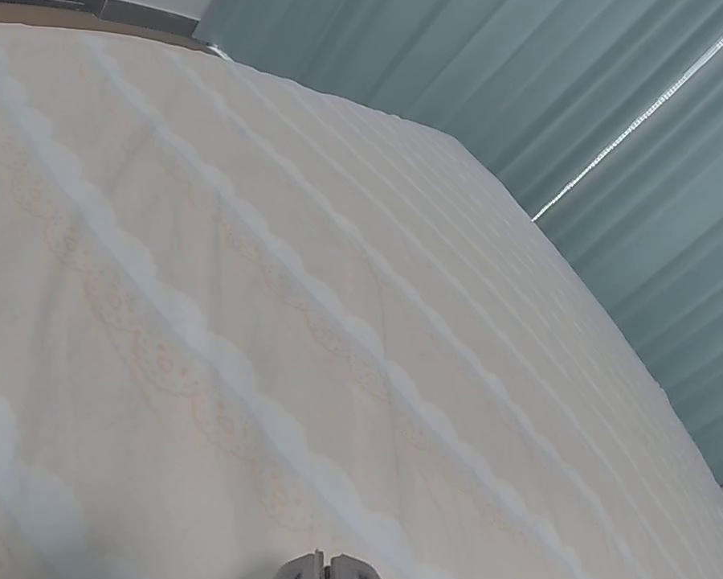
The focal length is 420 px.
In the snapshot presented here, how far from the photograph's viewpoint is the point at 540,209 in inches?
51.97

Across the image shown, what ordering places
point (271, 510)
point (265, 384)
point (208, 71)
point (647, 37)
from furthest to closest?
1. point (647, 37)
2. point (208, 71)
3. point (265, 384)
4. point (271, 510)

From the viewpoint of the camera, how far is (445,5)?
131.7 cm

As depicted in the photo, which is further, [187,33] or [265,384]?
[187,33]

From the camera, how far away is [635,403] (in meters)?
0.591

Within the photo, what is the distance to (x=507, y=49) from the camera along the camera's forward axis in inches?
49.85

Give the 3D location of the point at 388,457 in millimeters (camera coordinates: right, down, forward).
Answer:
(12, 69, 163)

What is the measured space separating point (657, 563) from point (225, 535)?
0.401m

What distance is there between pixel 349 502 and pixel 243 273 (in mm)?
108

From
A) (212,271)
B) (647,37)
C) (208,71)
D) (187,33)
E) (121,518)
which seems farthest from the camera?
(187,33)

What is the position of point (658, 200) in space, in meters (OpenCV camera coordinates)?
(0.915, -0.298, 1.150)

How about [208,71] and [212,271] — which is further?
[208,71]

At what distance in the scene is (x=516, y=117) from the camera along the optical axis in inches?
51.05

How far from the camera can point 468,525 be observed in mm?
166

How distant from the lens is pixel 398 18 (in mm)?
1400

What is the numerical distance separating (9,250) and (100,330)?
4.4 cm

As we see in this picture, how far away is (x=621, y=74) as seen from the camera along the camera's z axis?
1130 millimetres

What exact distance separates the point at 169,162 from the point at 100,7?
1868 millimetres

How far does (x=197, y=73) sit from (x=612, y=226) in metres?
1.298

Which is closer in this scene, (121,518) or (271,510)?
(121,518)

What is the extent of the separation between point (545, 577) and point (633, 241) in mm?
1319

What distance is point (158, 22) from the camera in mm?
1619

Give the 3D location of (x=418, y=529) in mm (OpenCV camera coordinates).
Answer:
(24, 93, 146)
